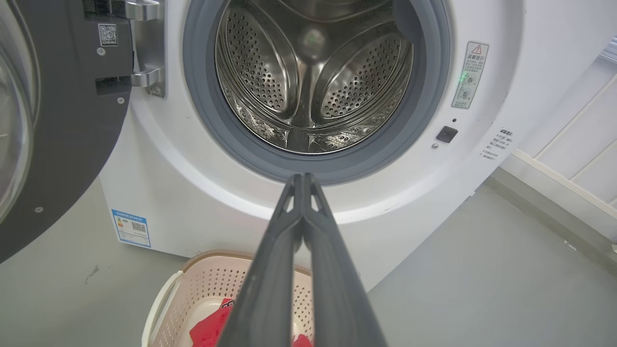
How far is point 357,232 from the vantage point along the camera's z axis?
1.474 ft

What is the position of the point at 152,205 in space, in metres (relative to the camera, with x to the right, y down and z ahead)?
(-0.285, 0.072, 0.433)

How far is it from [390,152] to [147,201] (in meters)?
0.43

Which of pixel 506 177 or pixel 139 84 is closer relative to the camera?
pixel 139 84

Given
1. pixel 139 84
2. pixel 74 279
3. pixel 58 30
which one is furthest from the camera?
pixel 74 279

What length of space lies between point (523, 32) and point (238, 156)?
39.5 cm

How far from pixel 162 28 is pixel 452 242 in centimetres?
108.2

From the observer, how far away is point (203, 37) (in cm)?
28.5

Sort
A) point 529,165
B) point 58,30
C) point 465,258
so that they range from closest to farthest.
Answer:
point 58,30, point 465,258, point 529,165

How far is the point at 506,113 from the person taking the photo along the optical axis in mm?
300

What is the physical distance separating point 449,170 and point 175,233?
51.8cm

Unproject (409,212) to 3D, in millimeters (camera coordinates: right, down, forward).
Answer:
(179, 80, 412)

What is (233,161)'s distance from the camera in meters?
0.39

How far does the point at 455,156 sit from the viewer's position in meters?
0.35

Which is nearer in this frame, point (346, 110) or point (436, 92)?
point (436, 92)

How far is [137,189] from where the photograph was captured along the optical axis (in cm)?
41.0

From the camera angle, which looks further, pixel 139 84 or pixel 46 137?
pixel 139 84

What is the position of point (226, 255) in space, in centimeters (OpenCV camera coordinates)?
(-15.1, 16.7, 44.7)

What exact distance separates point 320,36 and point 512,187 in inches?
64.47

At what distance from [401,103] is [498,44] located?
0.425 feet

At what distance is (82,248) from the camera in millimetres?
500

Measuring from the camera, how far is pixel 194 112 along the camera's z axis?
34.2cm

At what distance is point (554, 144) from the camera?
144.5 cm
